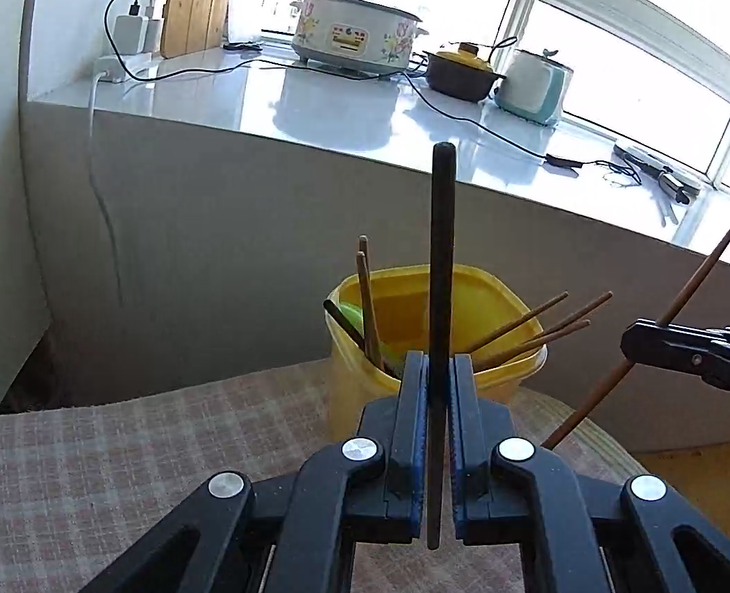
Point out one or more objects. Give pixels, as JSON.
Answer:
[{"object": "checked cloth", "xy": [50, 485]}]

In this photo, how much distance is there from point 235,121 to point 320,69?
0.424 metres

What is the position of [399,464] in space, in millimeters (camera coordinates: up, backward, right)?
(-32, -78, 6)

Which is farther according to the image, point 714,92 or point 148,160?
point 714,92

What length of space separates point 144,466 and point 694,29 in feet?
5.050

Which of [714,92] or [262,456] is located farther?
[714,92]

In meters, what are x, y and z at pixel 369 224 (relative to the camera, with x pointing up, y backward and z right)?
(0.067, -0.398, 0.003)

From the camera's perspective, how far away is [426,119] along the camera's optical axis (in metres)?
0.558

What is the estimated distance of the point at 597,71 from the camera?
940mm

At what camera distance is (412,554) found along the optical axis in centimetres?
27.1

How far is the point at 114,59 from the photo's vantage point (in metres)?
0.407

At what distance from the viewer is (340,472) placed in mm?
76

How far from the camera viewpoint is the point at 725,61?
0.817 metres

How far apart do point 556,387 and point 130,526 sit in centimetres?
51.2

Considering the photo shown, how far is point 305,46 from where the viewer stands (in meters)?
0.714

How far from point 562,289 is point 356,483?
0.420 metres

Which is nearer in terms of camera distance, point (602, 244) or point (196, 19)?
point (602, 244)

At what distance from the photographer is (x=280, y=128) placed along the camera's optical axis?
0.383 m
